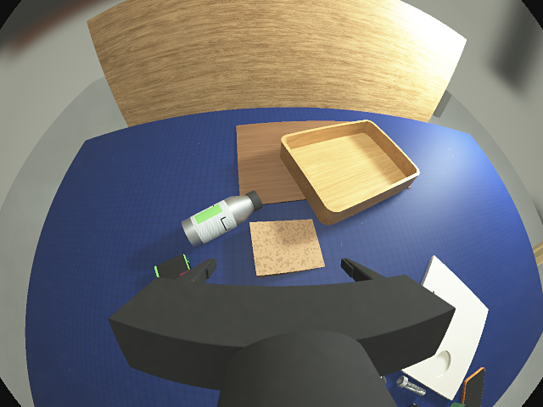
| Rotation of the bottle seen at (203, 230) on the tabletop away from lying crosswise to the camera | 33° |
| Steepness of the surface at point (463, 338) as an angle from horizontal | 0° |
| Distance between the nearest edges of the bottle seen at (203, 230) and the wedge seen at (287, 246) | 0.5 centimetres |
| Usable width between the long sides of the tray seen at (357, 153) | 16.8 centimetres |
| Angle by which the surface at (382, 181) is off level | 0° |
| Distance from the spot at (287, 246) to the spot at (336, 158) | 21.3 centimetres |
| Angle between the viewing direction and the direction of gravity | 32° |
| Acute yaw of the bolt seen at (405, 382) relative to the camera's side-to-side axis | 42° |
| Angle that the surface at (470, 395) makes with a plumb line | 90° |
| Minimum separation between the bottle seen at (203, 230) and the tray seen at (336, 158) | 7.8 centimetres |
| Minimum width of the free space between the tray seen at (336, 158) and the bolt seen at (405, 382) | 27.5 centimetres |
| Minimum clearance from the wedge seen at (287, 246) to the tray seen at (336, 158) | 0.9 centimetres |
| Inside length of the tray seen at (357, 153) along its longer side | 23.2 centimetres |
